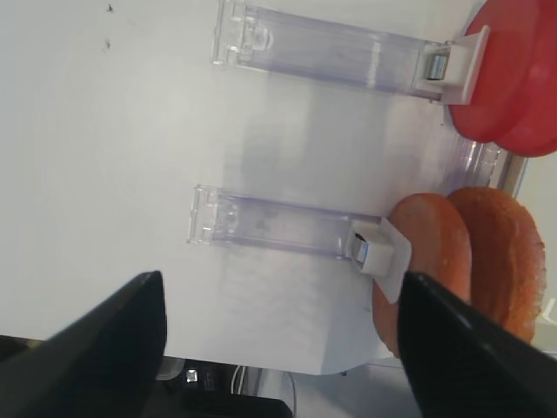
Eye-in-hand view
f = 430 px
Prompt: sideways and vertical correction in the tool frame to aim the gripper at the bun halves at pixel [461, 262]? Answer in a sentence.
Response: To center the bun halves at pixel [461, 262] on the tool axis, the gripper moves 8.6 centimetres right and 3.6 centimetres down.

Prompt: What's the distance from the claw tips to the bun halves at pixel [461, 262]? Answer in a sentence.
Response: Measured at the fingertips, my distance to the bun halves at pixel [461, 262] is 11.8 centimetres.

